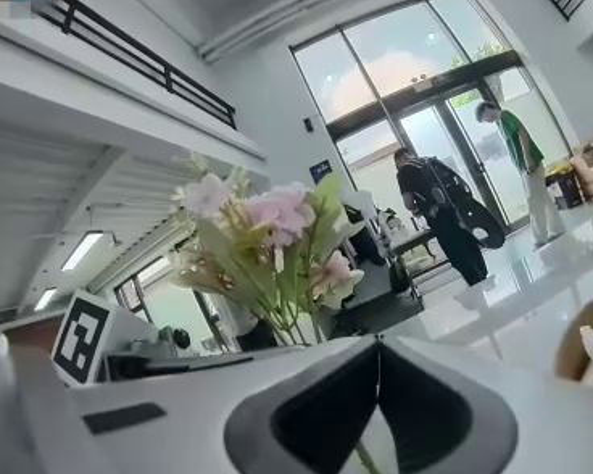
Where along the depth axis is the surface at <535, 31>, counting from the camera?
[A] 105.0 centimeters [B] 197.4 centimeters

B

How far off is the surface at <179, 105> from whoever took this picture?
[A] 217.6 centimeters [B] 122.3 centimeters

A

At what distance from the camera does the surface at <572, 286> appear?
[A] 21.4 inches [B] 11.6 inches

B

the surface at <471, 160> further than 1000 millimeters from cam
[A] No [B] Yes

B

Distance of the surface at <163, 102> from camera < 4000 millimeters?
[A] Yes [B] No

A

